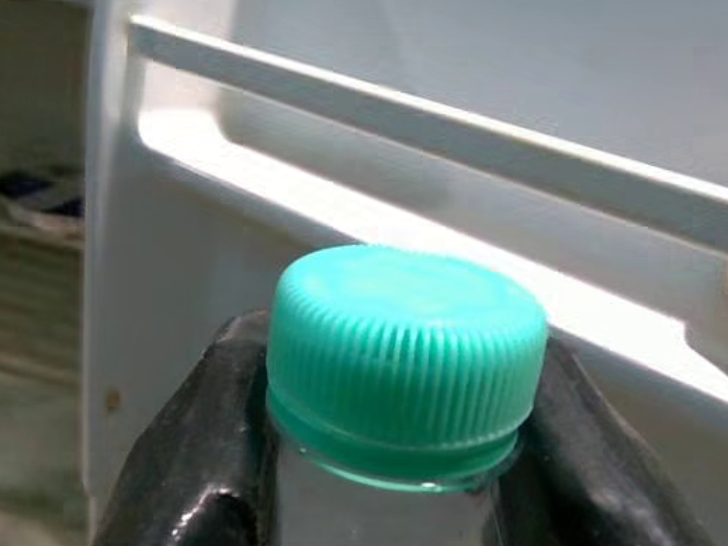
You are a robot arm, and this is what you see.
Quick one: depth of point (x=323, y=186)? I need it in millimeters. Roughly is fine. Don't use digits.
two hundred seventeen millimetres
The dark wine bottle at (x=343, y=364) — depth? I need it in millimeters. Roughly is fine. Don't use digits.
can't see any dark wine bottle
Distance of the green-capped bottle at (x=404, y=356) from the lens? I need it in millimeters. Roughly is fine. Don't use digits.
fifty-seven millimetres
